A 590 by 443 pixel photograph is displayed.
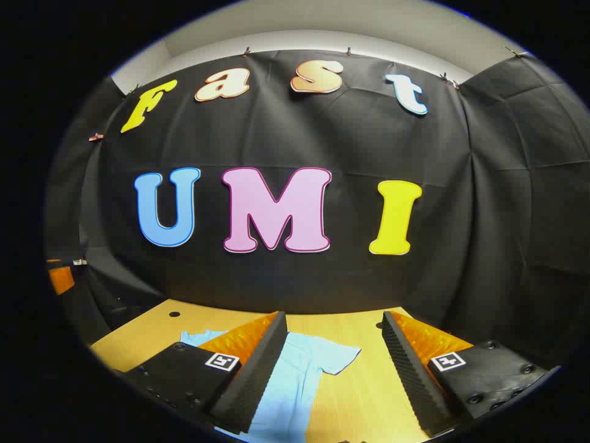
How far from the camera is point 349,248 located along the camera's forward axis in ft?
2.152

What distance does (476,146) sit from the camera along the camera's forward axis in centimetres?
55.4

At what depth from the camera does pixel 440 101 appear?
2.008 feet

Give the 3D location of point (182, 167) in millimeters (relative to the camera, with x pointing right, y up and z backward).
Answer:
(-437, 226, -634)

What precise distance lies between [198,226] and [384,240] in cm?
67.1

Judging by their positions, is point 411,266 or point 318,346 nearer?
point 318,346

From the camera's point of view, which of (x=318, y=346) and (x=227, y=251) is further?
(x=227, y=251)

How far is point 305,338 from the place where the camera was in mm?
542

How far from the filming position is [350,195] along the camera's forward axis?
2.103 ft

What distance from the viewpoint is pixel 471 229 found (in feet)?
1.895

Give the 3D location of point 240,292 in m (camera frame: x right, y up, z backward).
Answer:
(-0.222, -0.305, -0.702)

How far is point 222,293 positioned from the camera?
707mm

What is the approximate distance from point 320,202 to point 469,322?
84.4 cm

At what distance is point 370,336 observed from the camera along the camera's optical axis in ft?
1.679

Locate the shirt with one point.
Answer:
(296,381)

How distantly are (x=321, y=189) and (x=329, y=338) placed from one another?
562 millimetres

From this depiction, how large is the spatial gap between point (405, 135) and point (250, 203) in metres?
0.661

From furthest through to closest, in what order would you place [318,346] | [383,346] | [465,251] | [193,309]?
[193,309] > [465,251] > [318,346] > [383,346]
